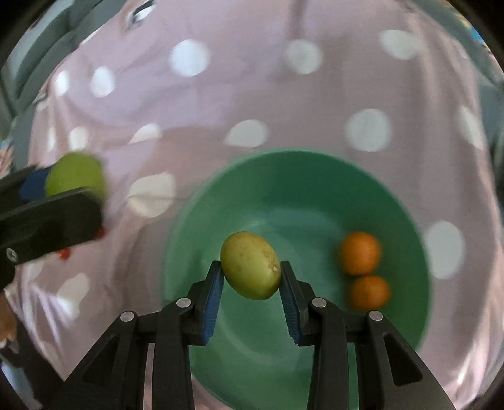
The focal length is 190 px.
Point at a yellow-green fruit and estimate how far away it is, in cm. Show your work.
Pixel: (251, 265)
Edge pixels: (242, 231), (259, 299)
Apparent span = √((259 − 242)² + (299 − 231)²) = 70 px
True span ≈ 4.1 cm
Depth = focal length × true span / apparent span = 190 × 4.1 / 70 = 11.1 cm
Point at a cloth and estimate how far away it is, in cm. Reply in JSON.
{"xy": [168, 94], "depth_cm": 27.9}
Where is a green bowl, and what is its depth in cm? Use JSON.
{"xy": [254, 187], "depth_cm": 16.9}
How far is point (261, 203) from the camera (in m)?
0.18
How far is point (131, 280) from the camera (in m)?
0.18
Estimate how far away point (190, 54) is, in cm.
22.6
